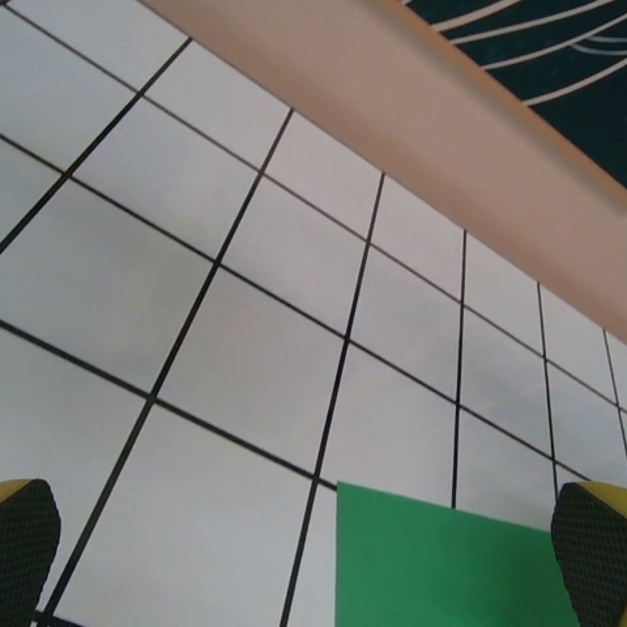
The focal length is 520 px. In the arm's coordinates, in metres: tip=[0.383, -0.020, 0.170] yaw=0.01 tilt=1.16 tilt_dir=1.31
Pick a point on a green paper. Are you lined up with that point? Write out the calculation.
Green paper: pixel (444, 575)
Spot straight below the gripper: (94, 598)
Gap right in the image ≈ 0.192 m
Gap up in the image ≈ 0.025 m
Image right, in the arm's axes = (cos(yaw), sin(yaw)) = (cos(0.01), sin(0.01)) = (1.000, 0.010)
Image up, in the arm's axes = (-sin(yaw), cos(yaw)) = (-0.010, 1.000)
Move = gap right · image right + gap up · image up = 0.192 · (1.000, 0.010) + 0.025 · (-0.010, 1.000) = (0.192, 0.027) m
Target = tip + move = (0.383, -0.020) + (0.192, 0.027) = (0.575, 0.007) m
Length of the move = √(0.192² + 0.027²) = 0.194 m
Lined up (within 0.02 m)? 0.194 ≥ 0.02, so no
